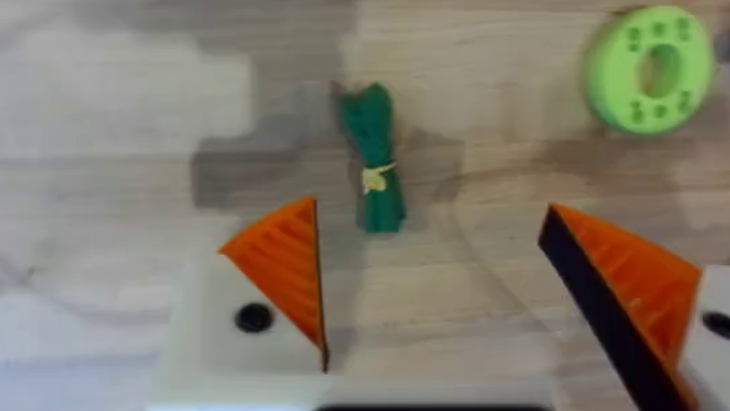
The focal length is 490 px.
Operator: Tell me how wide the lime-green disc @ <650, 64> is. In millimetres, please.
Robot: 93
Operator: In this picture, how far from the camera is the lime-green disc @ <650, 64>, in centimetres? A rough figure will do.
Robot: 37
